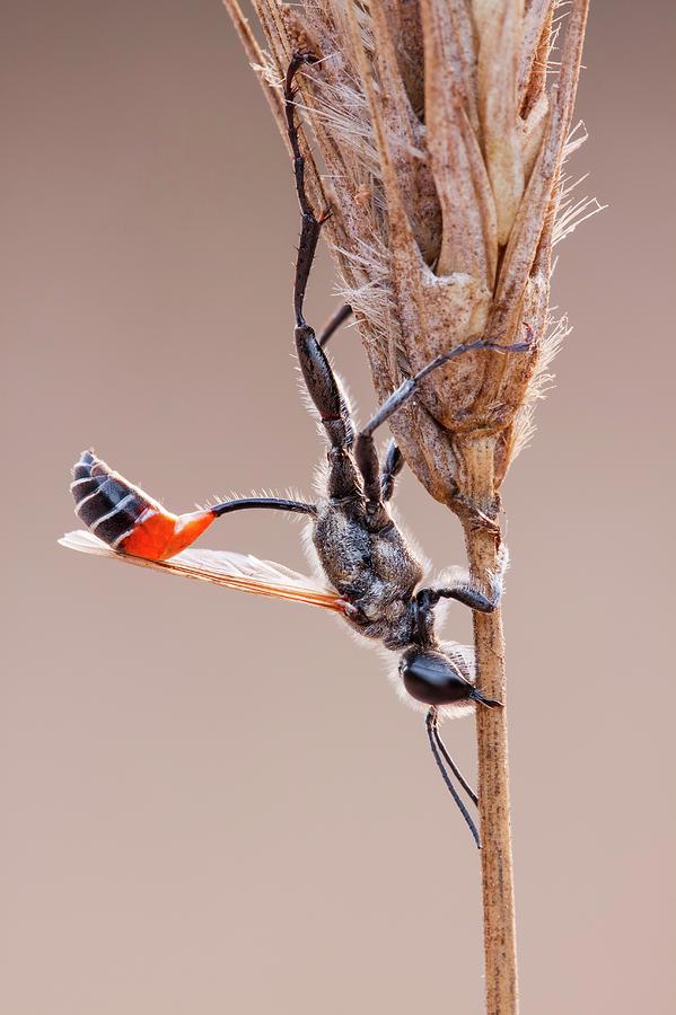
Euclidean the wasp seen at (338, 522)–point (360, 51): 0.6 in.
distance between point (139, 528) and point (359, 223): 0.5 in.
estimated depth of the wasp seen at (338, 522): 1.9 in.
